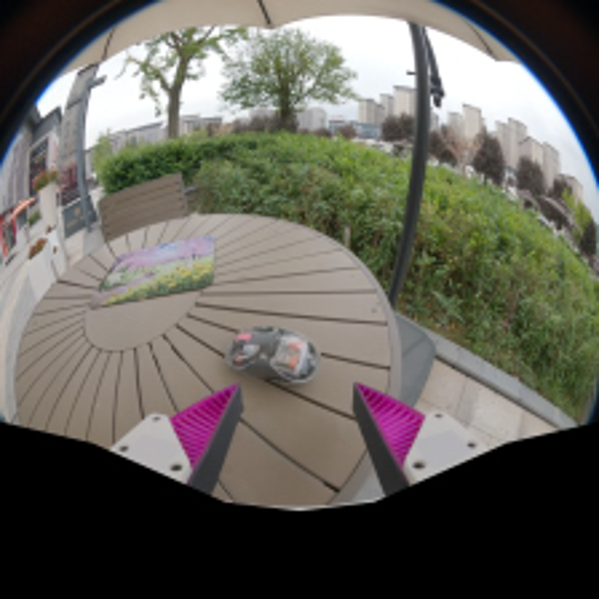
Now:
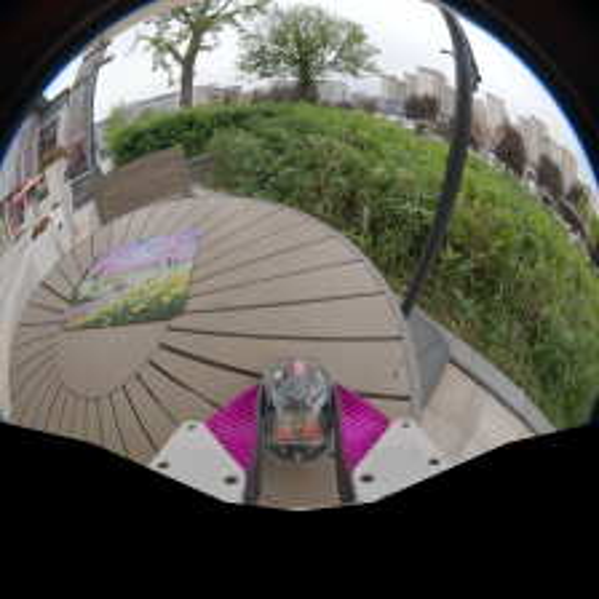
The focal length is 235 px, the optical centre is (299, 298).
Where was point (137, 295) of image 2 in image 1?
[169, 277]
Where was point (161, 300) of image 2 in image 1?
[192, 278]
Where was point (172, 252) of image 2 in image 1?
[194, 250]
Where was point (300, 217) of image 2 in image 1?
[294, 226]
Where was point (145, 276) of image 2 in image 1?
[174, 265]
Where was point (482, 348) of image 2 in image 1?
[468, 345]
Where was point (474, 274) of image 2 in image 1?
[452, 277]
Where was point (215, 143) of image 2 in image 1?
[202, 174]
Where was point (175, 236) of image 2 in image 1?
[194, 240]
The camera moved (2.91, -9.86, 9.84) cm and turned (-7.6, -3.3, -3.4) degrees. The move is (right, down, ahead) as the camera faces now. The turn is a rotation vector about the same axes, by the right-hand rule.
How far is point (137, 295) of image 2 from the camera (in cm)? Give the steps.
In image 1: (169, 277)
Lens distortion: too large to triangulate
Depth ≈ 28.6 cm
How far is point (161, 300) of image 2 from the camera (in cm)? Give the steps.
In image 1: (192, 278)
Lens distortion: too large to triangulate
Depth ≈ 28.2 cm
